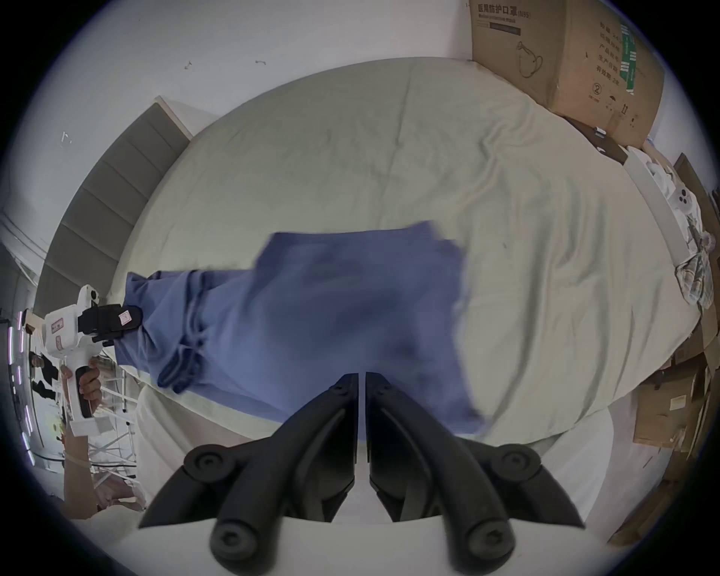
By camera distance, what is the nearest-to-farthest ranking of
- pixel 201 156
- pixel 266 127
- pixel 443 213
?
pixel 443 213
pixel 266 127
pixel 201 156

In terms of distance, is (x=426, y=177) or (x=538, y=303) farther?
(x=426, y=177)

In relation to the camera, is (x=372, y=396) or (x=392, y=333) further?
(x=392, y=333)

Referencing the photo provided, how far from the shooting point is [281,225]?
0.812ft

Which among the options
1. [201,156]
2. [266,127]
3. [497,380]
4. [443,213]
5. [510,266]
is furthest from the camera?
[201,156]

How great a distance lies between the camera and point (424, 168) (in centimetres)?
23.1

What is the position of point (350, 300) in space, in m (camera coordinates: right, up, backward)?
(-0.008, -0.011, -0.187)

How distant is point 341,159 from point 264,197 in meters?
0.12

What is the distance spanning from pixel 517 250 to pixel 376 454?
0.688 ft

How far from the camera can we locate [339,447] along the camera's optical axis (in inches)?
2.80

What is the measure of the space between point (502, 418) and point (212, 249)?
0.41m

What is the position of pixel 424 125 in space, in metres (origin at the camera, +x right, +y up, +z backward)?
(0.104, 0.264, -0.269)

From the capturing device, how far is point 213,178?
0.36 m

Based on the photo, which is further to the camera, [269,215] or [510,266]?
[269,215]

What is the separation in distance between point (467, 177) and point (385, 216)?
0.12m

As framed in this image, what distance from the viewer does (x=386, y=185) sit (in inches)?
9.15

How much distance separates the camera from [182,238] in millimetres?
311

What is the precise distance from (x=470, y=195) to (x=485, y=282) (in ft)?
0.34

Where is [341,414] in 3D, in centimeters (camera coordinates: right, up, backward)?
(-0.7, -4.9, -7.4)

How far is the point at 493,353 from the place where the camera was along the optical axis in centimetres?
15.0

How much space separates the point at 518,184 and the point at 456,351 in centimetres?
22.1

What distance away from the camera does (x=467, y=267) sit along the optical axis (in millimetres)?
179

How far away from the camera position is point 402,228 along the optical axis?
207 millimetres
